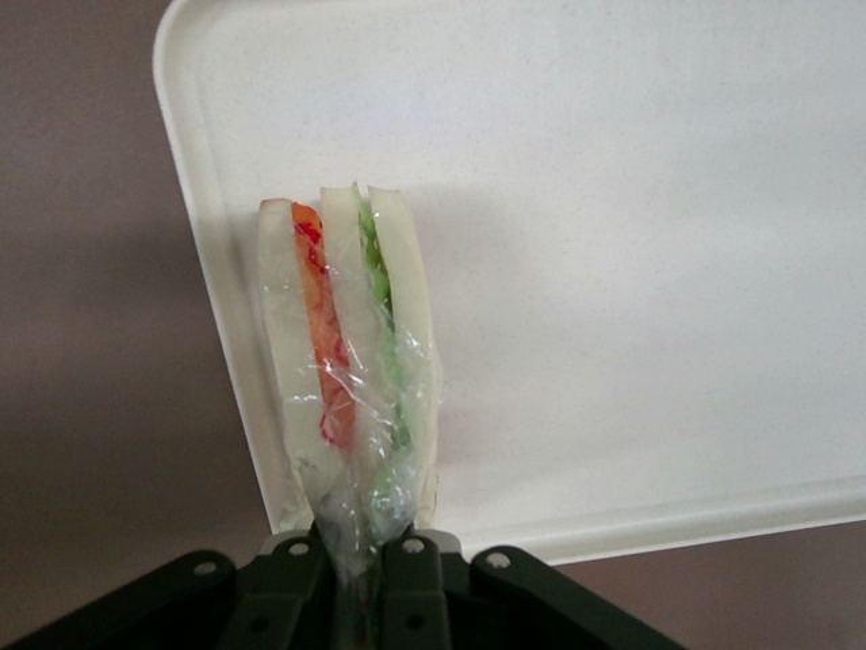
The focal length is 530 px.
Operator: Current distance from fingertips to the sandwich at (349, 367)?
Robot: about 5.0 centimetres
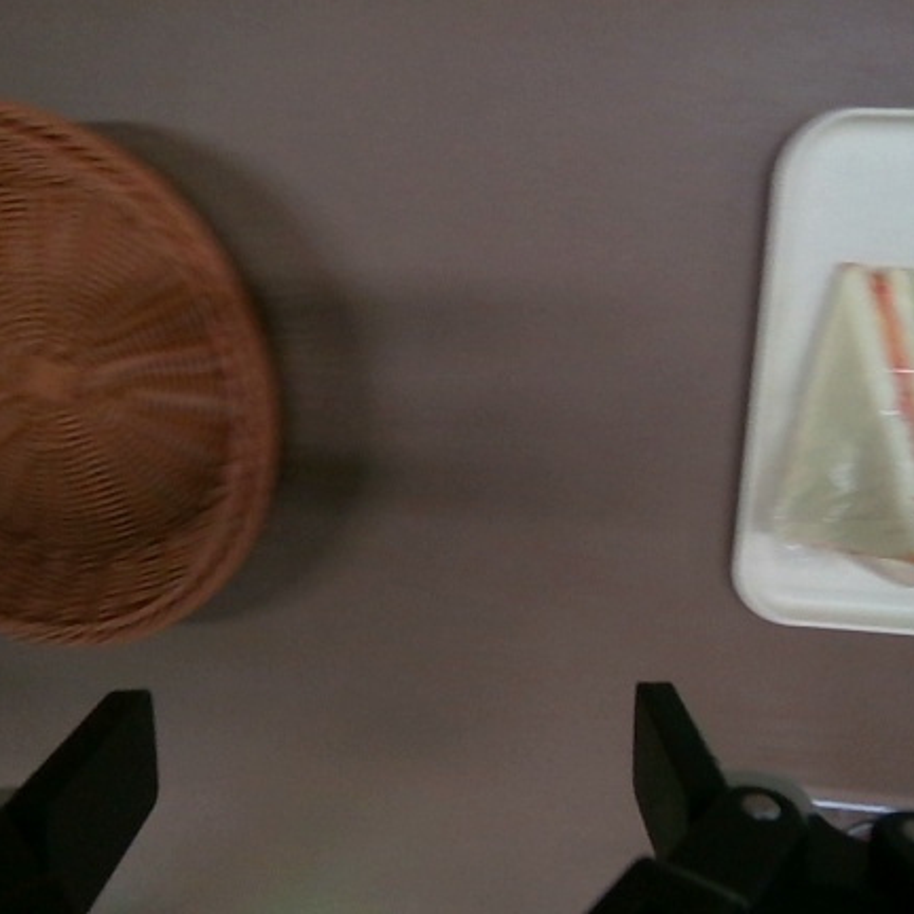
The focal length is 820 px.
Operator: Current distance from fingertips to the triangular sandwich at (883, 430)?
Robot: about 33.2 centimetres
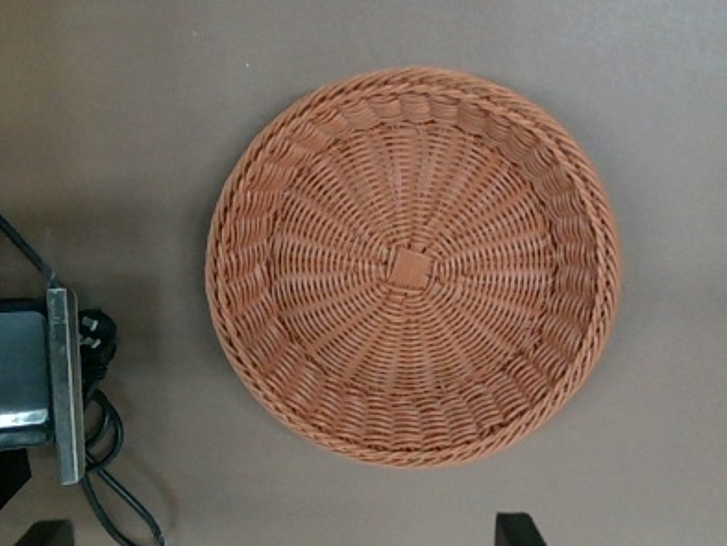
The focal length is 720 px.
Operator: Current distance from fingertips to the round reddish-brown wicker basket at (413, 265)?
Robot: about 39.4 centimetres
